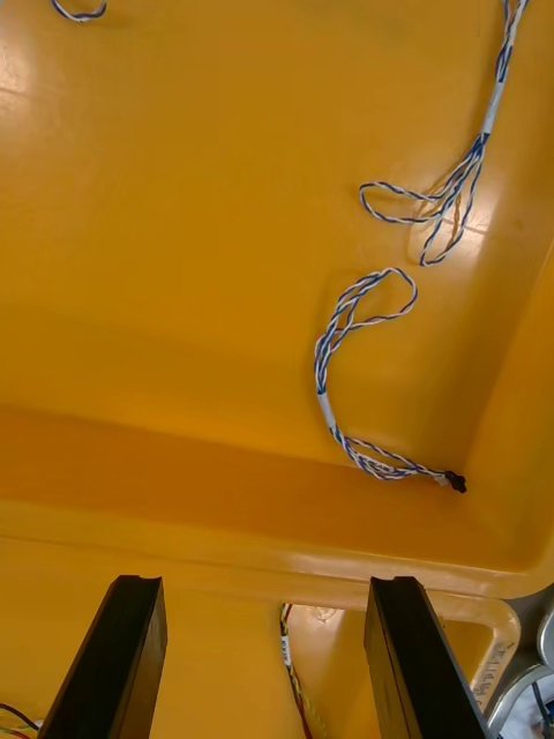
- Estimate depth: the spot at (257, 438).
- ~0.235 m
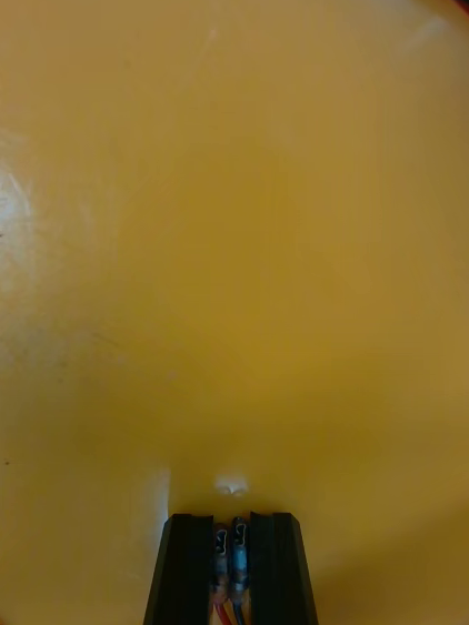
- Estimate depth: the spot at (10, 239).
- ~0.078 m
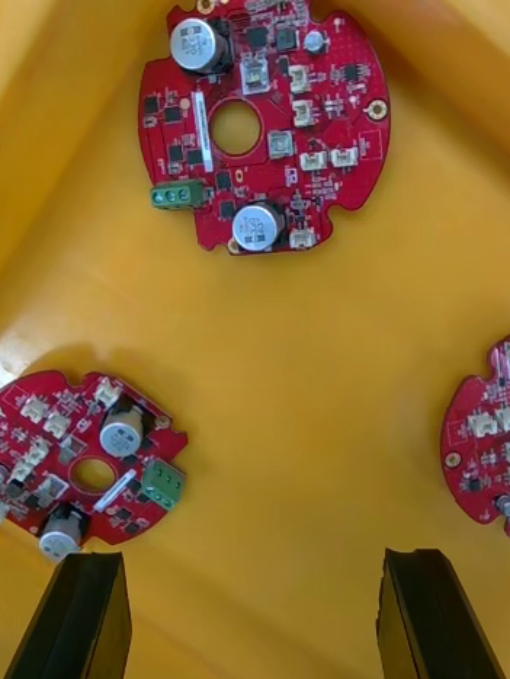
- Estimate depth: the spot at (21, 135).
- ~0.173 m
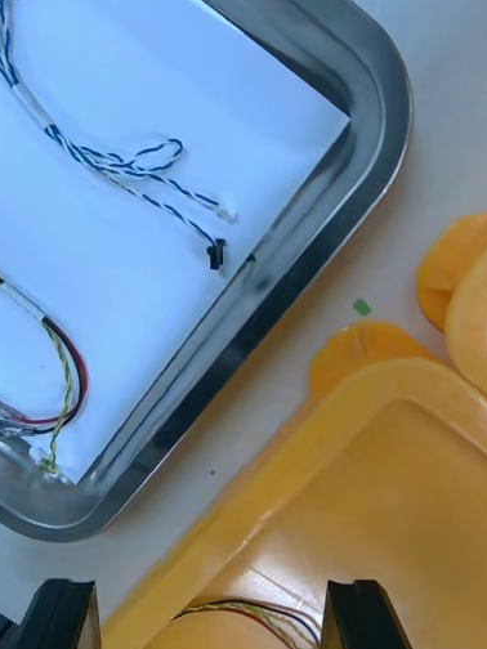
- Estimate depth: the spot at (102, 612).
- ~0.287 m
